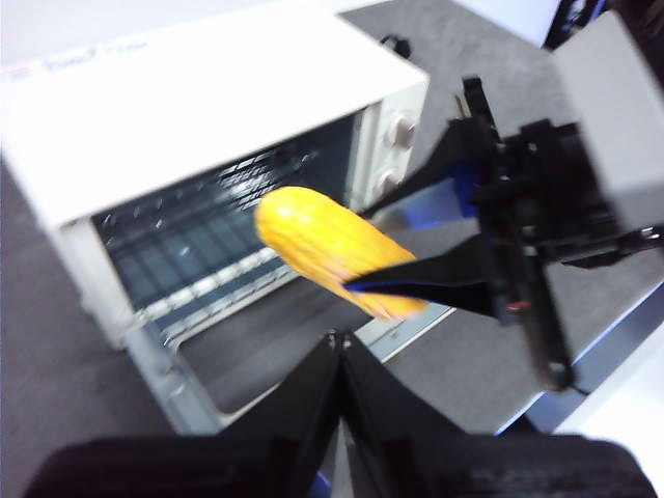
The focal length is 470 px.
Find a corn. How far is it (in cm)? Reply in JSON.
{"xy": [326, 243], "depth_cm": 26.0}
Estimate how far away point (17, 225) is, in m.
0.543
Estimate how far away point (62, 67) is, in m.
0.403
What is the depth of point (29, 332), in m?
0.462
